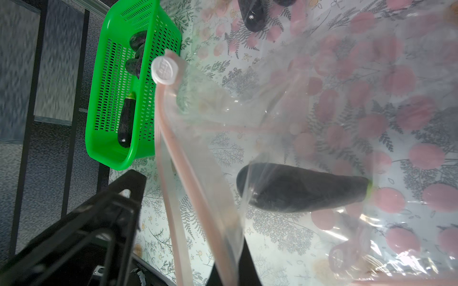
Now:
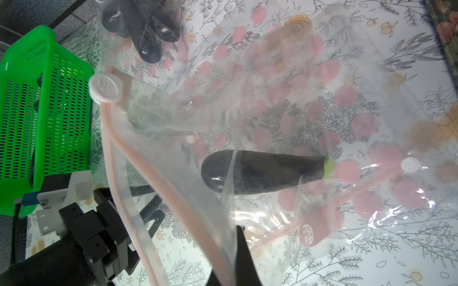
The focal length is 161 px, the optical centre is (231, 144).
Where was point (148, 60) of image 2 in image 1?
[252, 27]
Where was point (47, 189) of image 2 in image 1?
moved
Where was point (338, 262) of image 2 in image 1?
out of view
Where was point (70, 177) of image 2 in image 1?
moved
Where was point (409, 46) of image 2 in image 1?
out of view
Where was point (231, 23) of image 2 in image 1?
out of view
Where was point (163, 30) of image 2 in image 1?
out of view
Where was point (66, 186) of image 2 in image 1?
moved
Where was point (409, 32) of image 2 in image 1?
out of view
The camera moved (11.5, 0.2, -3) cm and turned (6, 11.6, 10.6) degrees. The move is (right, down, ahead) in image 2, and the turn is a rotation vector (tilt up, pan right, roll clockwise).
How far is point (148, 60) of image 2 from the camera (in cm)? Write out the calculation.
Match in image 1: (252, 27)
Lens distortion: small, but non-square pixels can throw off triangulation
Estimated depth ≈ 33.3 cm
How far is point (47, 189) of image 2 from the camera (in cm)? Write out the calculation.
Match in image 1: it moved, so can't triangulate
Estimated depth ≈ 19.5 cm
